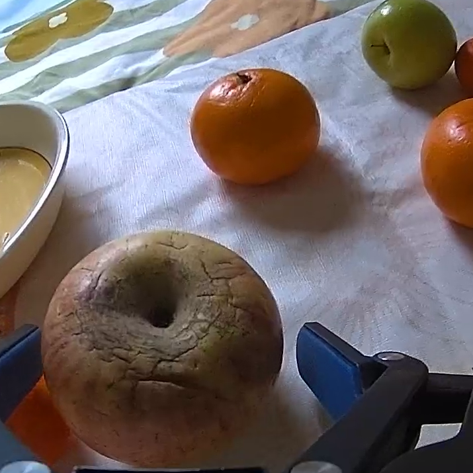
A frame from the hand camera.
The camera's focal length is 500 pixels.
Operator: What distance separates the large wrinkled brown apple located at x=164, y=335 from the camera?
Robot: 11.6 centimeters
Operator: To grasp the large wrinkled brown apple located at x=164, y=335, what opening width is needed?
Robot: 6.0 centimeters
